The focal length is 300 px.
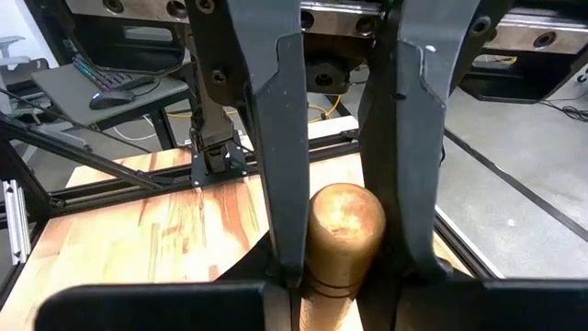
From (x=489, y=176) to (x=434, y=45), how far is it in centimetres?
224.0

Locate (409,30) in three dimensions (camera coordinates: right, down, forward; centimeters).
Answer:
(2.7, -3.3, 7.3)

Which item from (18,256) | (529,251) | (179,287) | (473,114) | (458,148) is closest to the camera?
(179,287)

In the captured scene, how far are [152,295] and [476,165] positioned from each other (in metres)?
2.380

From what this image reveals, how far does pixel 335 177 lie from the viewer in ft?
2.272

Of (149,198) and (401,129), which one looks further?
(149,198)

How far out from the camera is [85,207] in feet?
2.100

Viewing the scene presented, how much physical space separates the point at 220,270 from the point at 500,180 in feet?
6.612

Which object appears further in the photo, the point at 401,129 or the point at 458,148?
the point at 458,148

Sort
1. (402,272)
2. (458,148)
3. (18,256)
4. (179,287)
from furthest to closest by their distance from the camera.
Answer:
(458,148) → (18,256) → (402,272) → (179,287)

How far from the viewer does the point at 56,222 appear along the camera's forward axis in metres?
0.621

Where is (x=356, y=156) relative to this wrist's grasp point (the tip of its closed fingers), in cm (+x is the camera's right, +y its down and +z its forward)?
(13.5, -4.0, 64.7)

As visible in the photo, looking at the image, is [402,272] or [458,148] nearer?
[402,272]

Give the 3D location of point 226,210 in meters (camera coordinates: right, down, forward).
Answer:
(-0.155, 0.095, 0.628)

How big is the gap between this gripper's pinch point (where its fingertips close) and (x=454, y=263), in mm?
477

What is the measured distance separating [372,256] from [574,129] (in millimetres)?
3192

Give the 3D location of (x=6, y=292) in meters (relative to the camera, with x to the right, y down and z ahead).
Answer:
(-0.489, 0.213, 0.493)

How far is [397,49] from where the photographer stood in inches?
2.92

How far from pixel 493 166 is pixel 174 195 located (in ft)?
6.949

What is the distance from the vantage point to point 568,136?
90.15 inches

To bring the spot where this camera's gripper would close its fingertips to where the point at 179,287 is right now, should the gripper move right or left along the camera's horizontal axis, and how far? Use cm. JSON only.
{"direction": "left", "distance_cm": 2.5}

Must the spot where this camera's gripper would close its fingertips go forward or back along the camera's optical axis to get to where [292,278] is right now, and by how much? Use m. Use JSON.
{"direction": "back", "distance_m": 0.045}

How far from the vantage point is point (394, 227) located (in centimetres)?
7.2

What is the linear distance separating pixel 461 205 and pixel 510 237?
29.2 cm

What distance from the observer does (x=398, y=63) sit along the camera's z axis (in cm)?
7.4

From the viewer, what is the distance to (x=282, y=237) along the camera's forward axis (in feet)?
0.218

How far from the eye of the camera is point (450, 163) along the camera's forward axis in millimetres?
2099
